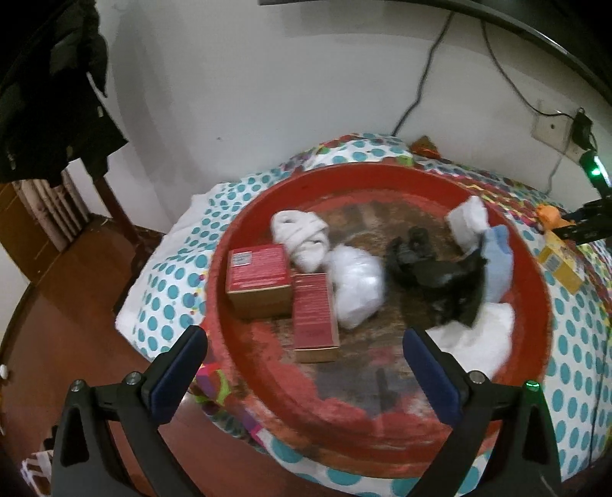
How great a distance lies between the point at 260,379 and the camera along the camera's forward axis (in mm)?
153

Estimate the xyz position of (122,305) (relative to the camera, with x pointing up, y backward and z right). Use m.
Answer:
(-0.098, -0.389, -0.391)

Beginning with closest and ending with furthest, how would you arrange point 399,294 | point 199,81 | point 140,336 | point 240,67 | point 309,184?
point 399,294, point 309,184, point 140,336, point 240,67, point 199,81

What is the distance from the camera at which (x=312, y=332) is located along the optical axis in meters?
0.149

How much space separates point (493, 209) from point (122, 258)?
1.689 metres

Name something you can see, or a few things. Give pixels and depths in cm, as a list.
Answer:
- blue sock (497,267): 14.9 cm

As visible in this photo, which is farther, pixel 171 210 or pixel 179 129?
pixel 171 210

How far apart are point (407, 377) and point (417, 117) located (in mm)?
434

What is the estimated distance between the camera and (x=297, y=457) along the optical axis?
0.382ft

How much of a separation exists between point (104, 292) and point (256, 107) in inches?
52.35

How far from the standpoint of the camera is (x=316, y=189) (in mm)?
289

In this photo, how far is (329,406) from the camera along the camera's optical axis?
0.139 metres

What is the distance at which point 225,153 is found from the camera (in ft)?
1.926

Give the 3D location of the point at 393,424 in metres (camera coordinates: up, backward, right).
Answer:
(-0.114, -0.124, 0.061)

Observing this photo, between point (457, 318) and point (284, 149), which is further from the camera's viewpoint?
point (284, 149)

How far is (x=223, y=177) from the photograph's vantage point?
65.8 cm

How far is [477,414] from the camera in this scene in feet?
0.142

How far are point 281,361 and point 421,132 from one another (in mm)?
454
